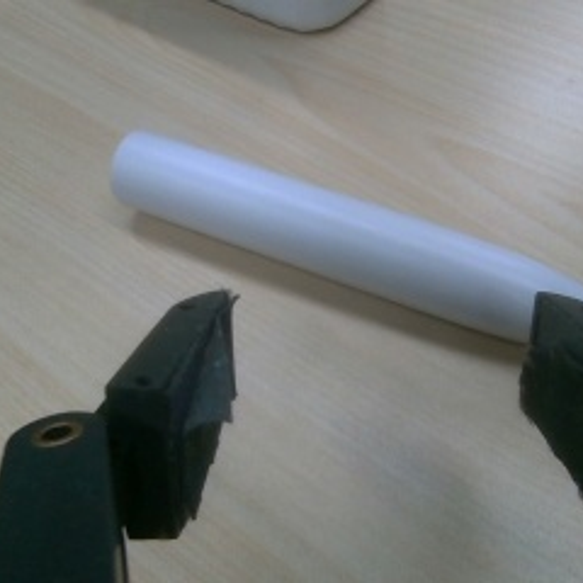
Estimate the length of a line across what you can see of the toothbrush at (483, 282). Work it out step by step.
Physical size ≈ 2.4 cm
Opposite edges: (468, 327), (496, 247)
Size in pixels = √((496 - 468)² + (327 - 247)²) = 85 px
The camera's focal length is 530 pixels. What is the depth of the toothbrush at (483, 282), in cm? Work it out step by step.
Depth = focal length × physical size / size in pixels = 530 × 2.4 / 85 = 15.0 cm
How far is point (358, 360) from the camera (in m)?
0.151
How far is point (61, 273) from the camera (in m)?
0.168
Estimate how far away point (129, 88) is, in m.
0.218
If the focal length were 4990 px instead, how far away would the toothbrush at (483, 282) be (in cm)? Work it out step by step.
Depth = focal length × physical size / size in pixels = 4990 × 2.4 / 85 = 140.9 cm
